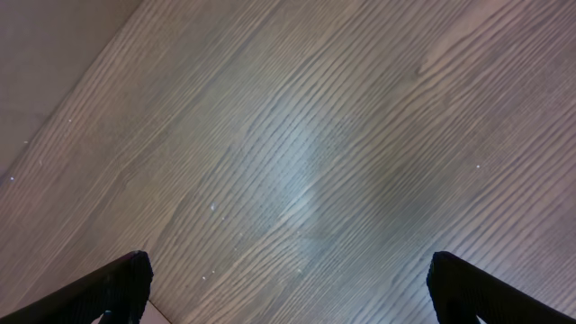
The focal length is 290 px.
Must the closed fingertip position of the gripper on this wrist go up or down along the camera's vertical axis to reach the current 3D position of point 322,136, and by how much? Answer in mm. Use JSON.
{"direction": "up", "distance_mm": 68}

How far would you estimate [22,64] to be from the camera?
36.9 cm

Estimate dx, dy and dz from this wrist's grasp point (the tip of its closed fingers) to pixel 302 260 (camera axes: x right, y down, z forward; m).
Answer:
(0.024, 0.103, 0.309)

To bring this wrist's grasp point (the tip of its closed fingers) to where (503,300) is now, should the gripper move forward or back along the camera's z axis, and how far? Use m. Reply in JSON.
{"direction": "back", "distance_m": 0.031}

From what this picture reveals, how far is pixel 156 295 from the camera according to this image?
0.437 m

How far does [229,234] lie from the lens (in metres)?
0.420

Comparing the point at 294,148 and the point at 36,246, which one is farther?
the point at 36,246

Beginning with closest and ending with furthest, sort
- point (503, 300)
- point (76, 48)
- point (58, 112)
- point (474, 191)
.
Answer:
point (503, 300), point (474, 191), point (76, 48), point (58, 112)

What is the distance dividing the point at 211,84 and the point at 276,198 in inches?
7.48

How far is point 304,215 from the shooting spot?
403 mm

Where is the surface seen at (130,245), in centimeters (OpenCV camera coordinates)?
(-23.6, 12.9, 44.4)

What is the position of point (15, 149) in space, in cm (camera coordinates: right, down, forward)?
(-43.0, -1.8, 46.1)

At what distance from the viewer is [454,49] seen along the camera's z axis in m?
0.373

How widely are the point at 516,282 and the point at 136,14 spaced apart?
25.32 inches

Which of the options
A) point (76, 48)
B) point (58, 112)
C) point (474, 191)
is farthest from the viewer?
point (58, 112)

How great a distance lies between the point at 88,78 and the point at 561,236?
691 millimetres

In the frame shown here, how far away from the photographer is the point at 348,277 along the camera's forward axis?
1.292 feet

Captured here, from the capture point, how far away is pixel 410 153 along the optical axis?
1.251ft

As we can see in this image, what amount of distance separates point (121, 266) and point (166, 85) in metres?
0.404

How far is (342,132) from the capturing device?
0.395 metres

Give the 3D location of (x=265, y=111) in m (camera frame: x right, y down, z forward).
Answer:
(-0.027, -0.070, 0.411)

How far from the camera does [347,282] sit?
394 mm

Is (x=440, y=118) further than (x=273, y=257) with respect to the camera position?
No

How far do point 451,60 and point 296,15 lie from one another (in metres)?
0.214

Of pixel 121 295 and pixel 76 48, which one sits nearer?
pixel 121 295

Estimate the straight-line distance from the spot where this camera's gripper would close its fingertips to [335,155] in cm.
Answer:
31.2

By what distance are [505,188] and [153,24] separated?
539 millimetres
